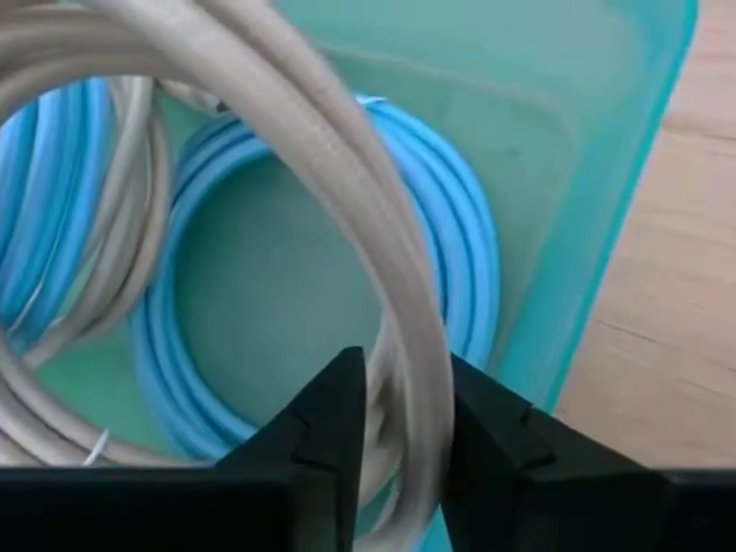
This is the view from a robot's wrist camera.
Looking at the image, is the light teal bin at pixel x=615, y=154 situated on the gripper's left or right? Right.
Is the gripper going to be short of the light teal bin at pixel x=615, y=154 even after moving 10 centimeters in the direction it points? No.
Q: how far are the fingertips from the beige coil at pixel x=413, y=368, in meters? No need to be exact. Approximately 0.04 meters.
